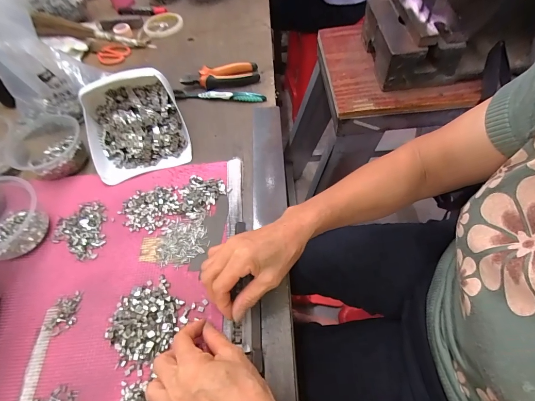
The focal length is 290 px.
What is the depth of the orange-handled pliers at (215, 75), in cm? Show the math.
Edges: (179, 81), (258, 72)
True span parallel to the image plane ≈ 15.7 cm
Span in the image = √((258 − 179)² + (81 − 72)²) = 80 px
Depth = focal length × true span ÷ span in the image = 290 × 15.7 ÷ 80 = 56.9 cm
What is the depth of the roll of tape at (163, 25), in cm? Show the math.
Edges: (143, 29), (183, 20)
True span parallel to the image plane ≈ 10.4 cm
Span in the image = √((183 − 143)² + (29 − 20)²) = 41 px
Depth = focal length × true span ÷ span in the image = 290 × 10.4 ÷ 41 = 73.6 cm
